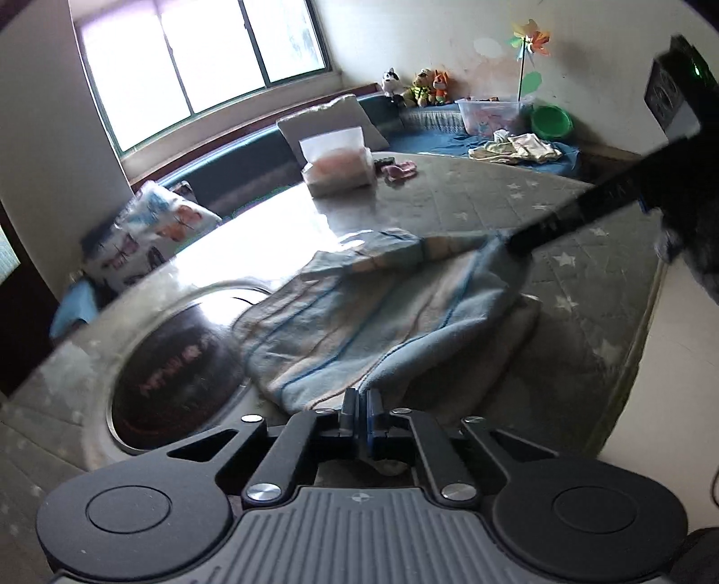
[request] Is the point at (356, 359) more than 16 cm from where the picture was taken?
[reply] Yes
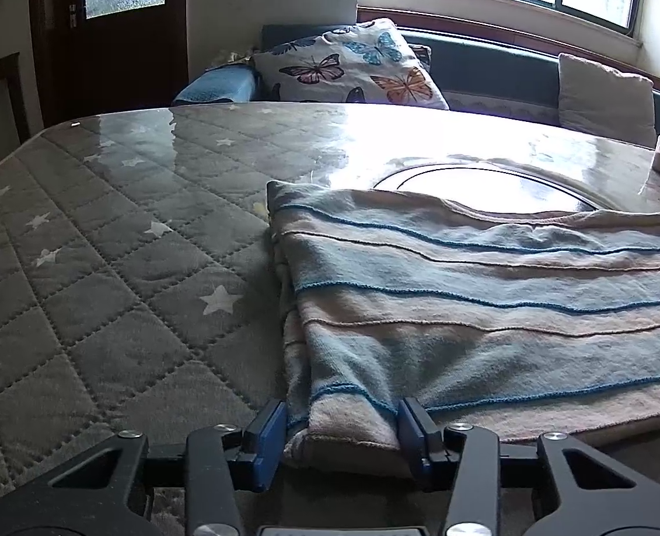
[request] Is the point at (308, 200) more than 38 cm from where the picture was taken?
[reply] No
